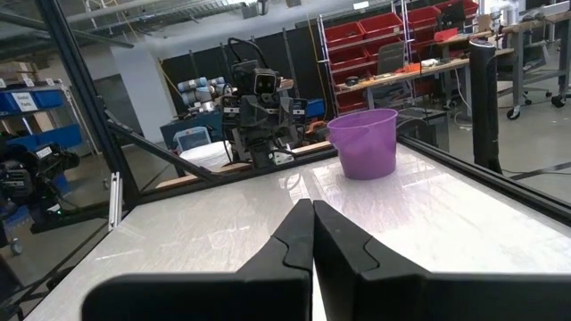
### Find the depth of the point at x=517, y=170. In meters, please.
2.11 m

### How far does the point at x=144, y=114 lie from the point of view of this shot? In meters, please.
4.59 m

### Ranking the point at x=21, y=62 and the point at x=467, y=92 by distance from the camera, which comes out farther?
the point at x=21, y=62

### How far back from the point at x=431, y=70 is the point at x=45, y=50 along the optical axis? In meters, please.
1.23 m

